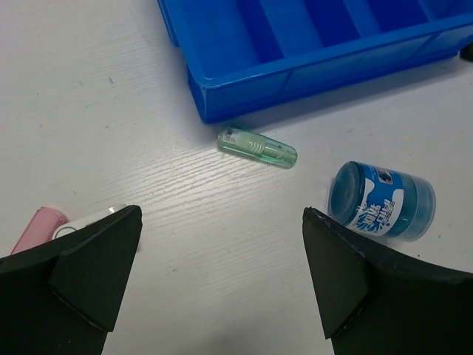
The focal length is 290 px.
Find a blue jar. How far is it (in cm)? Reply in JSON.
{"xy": [375, 201], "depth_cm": 24.2}
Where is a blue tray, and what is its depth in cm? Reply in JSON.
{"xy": [256, 55], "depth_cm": 32.5}
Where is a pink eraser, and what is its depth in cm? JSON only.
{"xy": [46, 220], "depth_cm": 26.5}
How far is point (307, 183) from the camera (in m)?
0.30
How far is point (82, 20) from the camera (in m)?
0.32
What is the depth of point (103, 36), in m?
0.32
